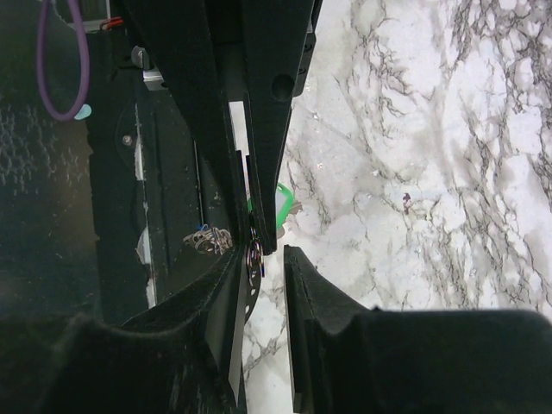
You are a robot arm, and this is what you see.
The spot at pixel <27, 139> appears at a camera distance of 0.396 m.
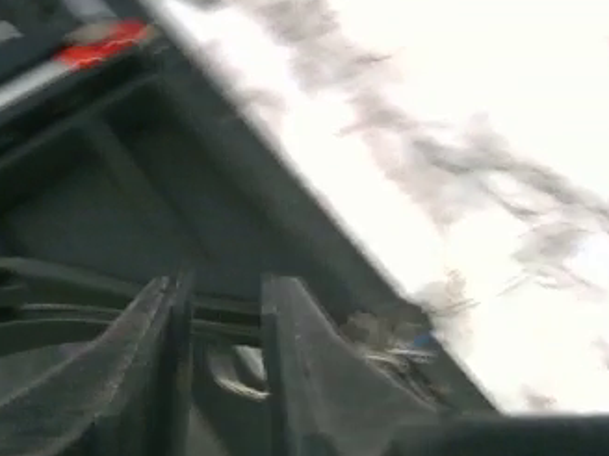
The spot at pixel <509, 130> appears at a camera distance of 0.389 m.
